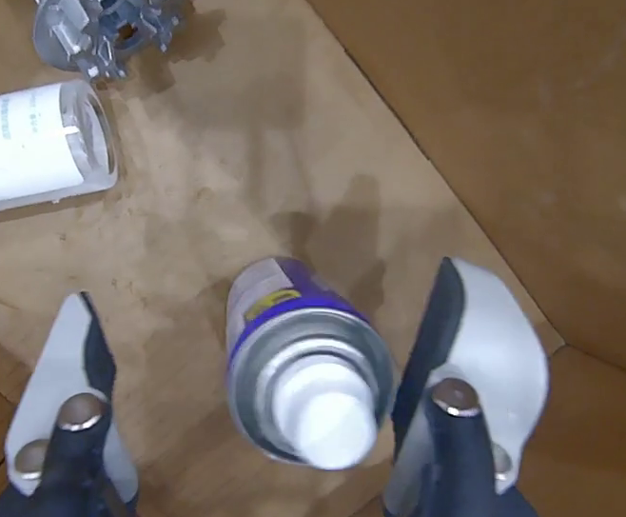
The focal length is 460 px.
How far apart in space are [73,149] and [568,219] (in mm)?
165

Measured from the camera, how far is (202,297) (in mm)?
201

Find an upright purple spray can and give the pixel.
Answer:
[303,354]

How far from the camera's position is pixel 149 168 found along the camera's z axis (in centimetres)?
18.8

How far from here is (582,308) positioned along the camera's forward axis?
7.36 inches

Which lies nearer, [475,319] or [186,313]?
[475,319]

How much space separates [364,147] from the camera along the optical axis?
0.650ft

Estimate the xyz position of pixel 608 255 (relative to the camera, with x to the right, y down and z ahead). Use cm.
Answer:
(9.1, 0.0, 14.6)

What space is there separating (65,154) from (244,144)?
70mm

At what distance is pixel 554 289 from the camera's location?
0.197m

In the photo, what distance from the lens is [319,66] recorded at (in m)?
0.190

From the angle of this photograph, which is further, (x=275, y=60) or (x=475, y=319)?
(x=275, y=60)

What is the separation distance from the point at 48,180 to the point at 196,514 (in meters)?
0.170

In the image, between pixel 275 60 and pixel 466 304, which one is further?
pixel 275 60

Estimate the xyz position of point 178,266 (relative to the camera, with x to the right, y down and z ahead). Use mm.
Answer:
(-60, 5, 197)

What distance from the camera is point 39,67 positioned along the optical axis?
0.179 meters

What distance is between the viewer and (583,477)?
17.9cm

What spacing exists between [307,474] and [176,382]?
79 mm

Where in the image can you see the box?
[541,1]
